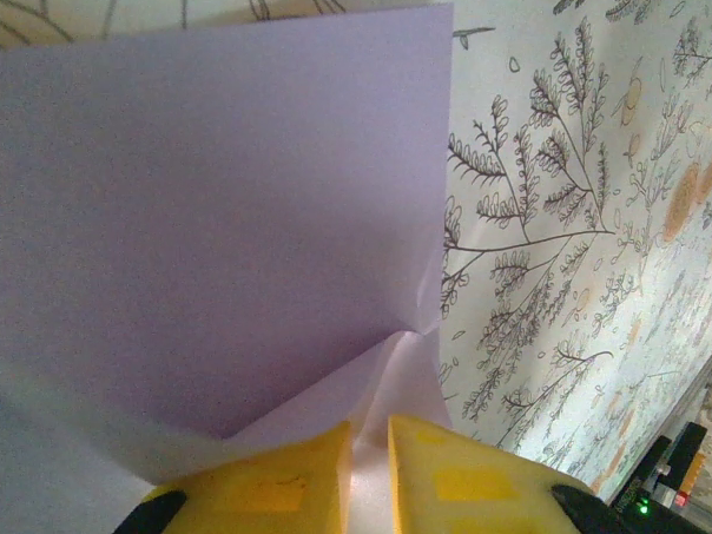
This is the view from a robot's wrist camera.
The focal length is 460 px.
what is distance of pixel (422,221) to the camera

8.8cm

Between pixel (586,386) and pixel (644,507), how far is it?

27.8cm

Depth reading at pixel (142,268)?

5.5cm

